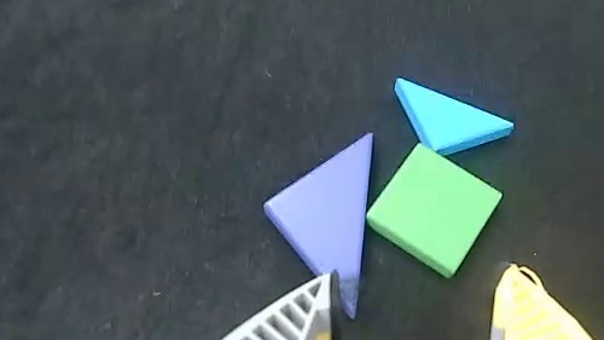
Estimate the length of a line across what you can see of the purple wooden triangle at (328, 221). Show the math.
Actual span ≈ 3.2 cm
Edges: (267, 216), (363, 225)
Apparent span = √((363 − 267)² + (225 − 216)²) = 96 px
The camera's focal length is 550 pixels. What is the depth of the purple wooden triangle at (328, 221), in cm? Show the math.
Depth = focal length × actual span / apparent span = 550 × 3.2 / 96 = 18.3 cm
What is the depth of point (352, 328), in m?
0.18
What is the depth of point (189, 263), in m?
0.18
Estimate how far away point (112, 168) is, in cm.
19.2
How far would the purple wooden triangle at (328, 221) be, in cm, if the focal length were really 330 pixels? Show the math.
Depth = focal length × actual span / apparent span = 330 × 3.2 / 96 = 11.0 cm
